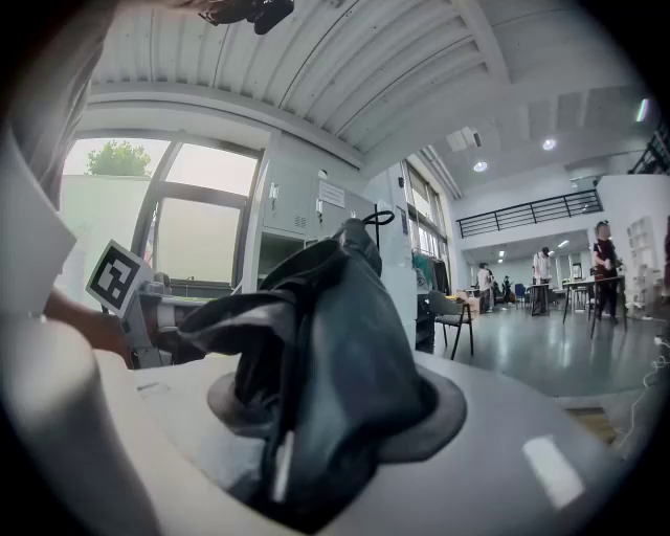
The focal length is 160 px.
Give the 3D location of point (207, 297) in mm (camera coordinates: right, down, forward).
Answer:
(-1082, 259, 1107)

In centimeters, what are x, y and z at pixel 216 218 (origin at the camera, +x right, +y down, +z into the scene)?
(-110.2, -45.0, 121.5)

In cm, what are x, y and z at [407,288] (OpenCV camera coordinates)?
(67.1, 19.9, 140.1)

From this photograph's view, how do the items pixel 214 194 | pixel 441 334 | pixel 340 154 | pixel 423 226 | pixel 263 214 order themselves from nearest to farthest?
pixel 263 214 < pixel 214 194 < pixel 340 154 < pixel 441 334 < pixel 423 226

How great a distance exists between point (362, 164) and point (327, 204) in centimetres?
138.6

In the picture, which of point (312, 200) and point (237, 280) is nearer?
point (312, 200)

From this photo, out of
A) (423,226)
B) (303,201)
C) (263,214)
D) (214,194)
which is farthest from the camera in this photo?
(423,226)

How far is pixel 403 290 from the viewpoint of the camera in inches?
53.26

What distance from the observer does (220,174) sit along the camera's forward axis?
1.244 metres

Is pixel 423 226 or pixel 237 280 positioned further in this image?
pixel 423 226

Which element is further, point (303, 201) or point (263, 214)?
point (303, 201)

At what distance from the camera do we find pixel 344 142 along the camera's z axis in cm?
172.1

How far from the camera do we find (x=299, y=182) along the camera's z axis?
904mm

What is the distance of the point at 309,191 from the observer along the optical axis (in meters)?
0.938

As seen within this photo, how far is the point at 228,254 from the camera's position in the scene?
1262mm

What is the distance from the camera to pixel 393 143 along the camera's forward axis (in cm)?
157.0

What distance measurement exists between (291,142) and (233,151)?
64.0 cm

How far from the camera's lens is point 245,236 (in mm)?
1319

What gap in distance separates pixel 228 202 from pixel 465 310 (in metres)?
2.696

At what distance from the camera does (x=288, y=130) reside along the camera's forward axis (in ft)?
4.398

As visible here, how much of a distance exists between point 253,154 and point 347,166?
114.8 cm

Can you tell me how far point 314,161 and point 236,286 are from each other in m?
1.520

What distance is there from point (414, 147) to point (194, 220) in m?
2.359
